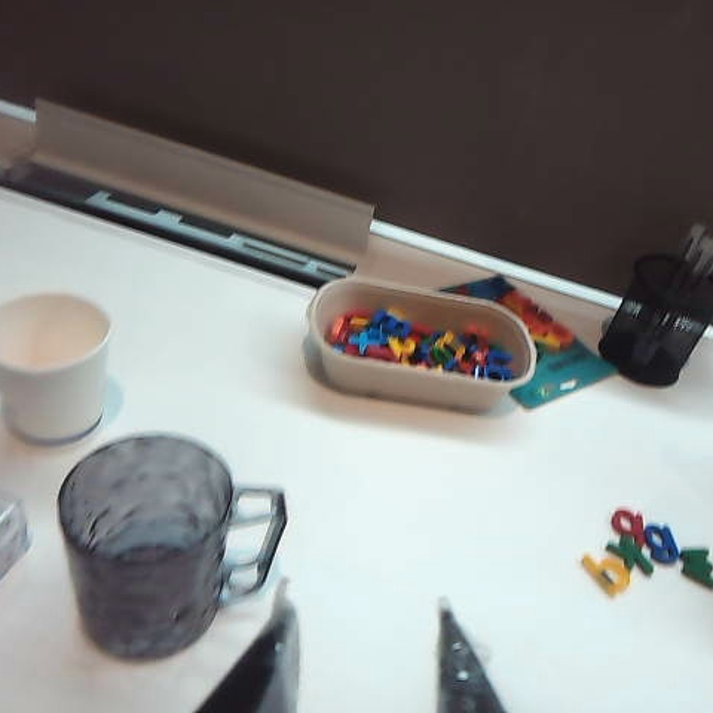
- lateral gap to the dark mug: 0.158 m left
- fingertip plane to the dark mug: 0.212 m
